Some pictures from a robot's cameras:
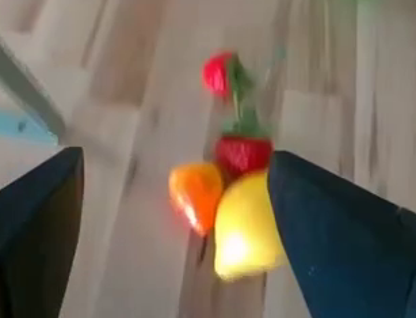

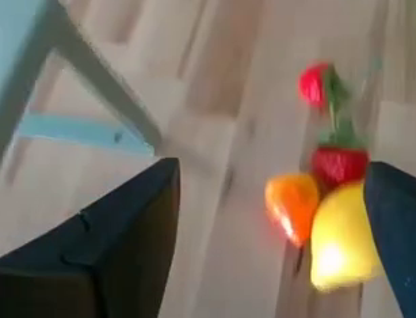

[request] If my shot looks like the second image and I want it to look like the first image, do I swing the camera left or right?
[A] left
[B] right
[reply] [B] right
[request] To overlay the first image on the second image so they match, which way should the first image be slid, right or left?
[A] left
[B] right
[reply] [B] right
